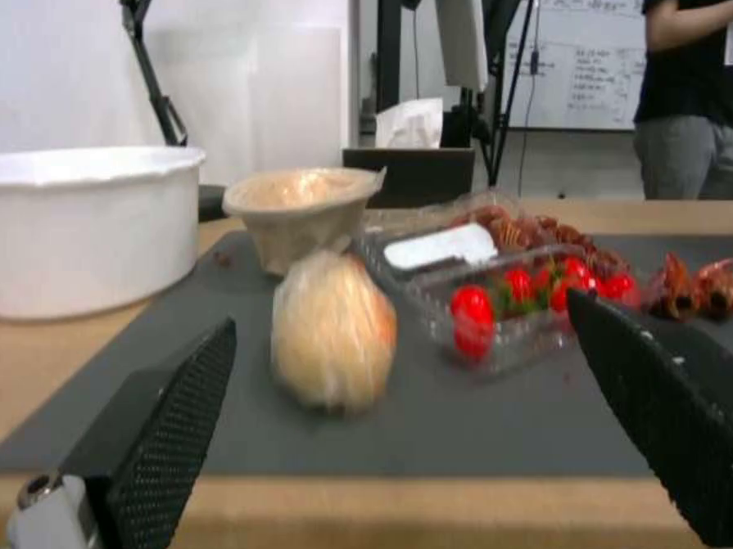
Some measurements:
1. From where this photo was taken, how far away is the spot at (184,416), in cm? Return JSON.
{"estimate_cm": 8.9}
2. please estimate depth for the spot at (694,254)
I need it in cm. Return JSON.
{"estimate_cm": 47.7}
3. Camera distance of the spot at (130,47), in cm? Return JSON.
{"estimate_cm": 73.2}
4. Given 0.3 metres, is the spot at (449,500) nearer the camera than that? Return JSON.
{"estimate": true}
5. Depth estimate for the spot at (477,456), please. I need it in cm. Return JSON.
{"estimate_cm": 20.3}
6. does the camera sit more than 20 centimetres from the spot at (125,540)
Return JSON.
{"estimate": false}
